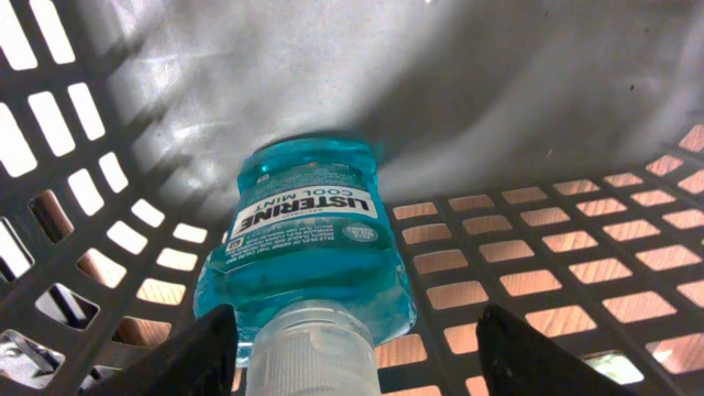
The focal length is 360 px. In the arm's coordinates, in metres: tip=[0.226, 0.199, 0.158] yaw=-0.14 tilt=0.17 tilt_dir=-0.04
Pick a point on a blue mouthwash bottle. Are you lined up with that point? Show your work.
Blue mouthwash bottle: pixel (309, 251)
Going straight down, the gripper lands at: (351, 325)
Offset right in the image ≈ -0.009 m
Offset up in the image ≈ 0.010 m
Image right, in the arm's axes = (cos(yaw), sin(yaw)) = (cos(-0.14), sin(-0.14)) = (0.990, -0.140)
Image up, in the arm's axes = (-sin(yaw), cos(yaw)) = (0.140, 0.990)
Move = offset right * image right + offset up * image up = -0.009 * (0.990, -0.140) + 0.010 * (0.140, 0.990) = (-0.008, 0.011) m
Goal = tip + move = (0.226, 0.199) + (-0.008, 0.011) = (0.218, 0.210) m
Distance to move = sqrt((-0.008)^2 + 0.011^2) = 0.014 m
Lined up (within 0.02 m)? 0.014 < 0.02, so yes
